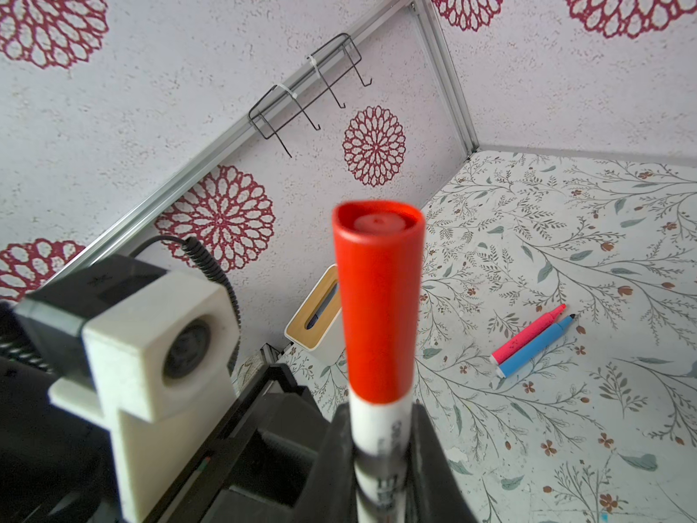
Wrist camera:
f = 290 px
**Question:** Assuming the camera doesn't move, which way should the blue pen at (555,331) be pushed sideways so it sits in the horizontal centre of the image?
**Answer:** left

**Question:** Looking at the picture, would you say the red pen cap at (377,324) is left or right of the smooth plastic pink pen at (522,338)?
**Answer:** left

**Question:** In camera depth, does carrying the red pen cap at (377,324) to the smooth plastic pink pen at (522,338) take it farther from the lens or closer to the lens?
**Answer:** farther

